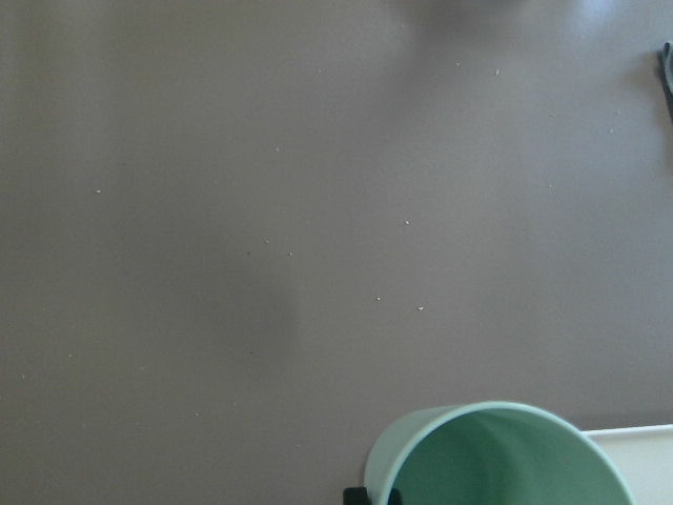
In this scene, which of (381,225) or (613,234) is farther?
(613,234)

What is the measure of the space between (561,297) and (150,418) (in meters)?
0.297

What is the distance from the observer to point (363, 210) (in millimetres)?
345

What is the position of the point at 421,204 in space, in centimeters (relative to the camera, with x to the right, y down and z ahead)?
(6.1, -3.7, 35.6)

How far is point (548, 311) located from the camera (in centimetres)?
36.4

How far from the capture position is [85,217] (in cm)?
30.3

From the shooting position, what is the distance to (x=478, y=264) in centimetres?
35.8

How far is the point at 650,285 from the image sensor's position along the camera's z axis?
0.388 m

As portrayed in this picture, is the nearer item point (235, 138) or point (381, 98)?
point (235, 138)

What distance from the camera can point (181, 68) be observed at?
0.332m

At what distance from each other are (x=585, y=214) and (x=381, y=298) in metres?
0.183

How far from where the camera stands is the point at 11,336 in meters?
0.283

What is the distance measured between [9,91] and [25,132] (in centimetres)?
2.9

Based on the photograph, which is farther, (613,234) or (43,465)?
(613,234)

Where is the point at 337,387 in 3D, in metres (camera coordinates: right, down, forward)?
(0.000, 0.087, 0.320)

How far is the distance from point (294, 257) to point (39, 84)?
0.643ft

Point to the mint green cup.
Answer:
(505, 457)

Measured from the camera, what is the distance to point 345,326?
0.328 metres
